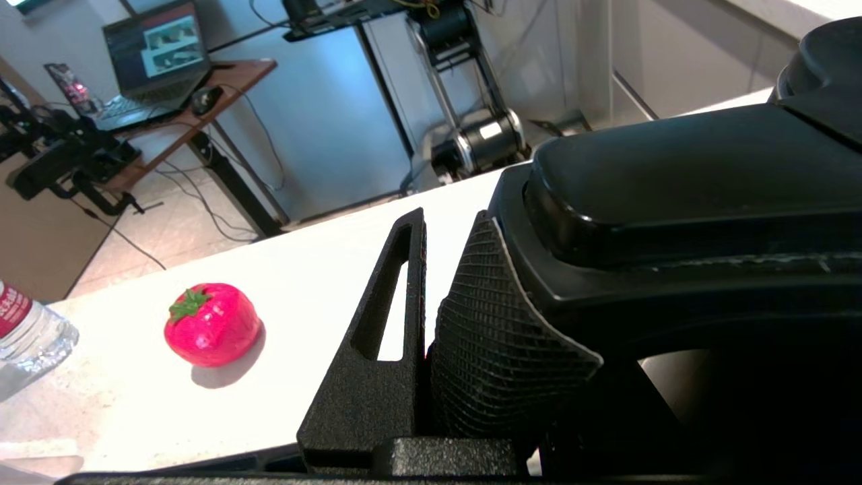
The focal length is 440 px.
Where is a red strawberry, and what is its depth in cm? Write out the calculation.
Location: (211, 324)
Edges: (177, 298), (247, 352)
Size in the image = √((247 − 177)² + (352 − 298)²) = 88 px
Physical size ≈ 8.1 cm
Distance = focal length × physical size / size in the image = 440 × 8.1 / 88 = 40.5 cm
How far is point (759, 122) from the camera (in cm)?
6.9
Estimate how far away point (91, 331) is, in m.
0.509
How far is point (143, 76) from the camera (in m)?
1.223
